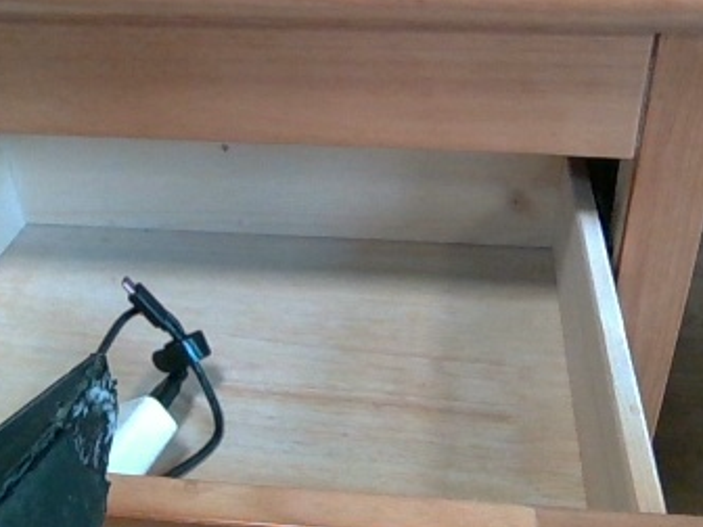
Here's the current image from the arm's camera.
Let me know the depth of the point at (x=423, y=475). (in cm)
37.4
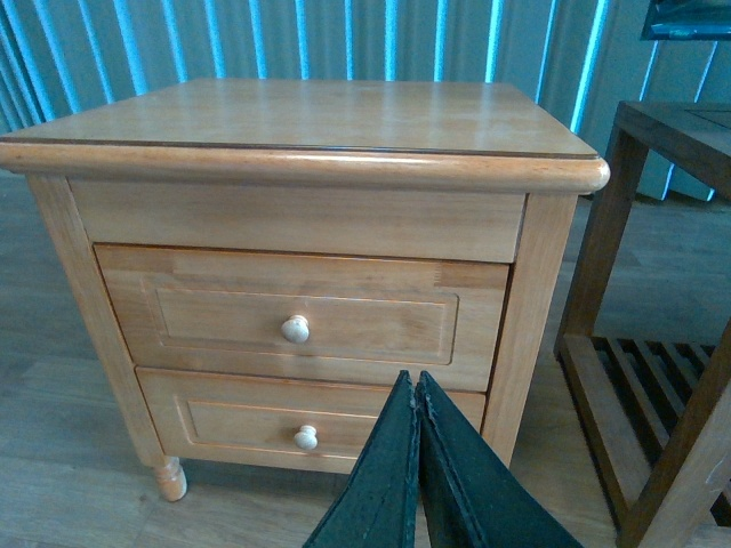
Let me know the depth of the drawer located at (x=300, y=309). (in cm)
42.5
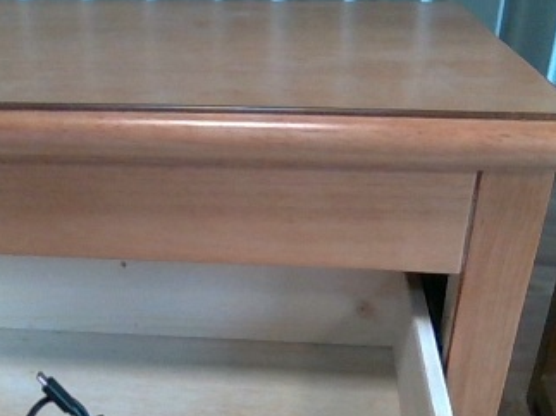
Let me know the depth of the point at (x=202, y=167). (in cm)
36.7
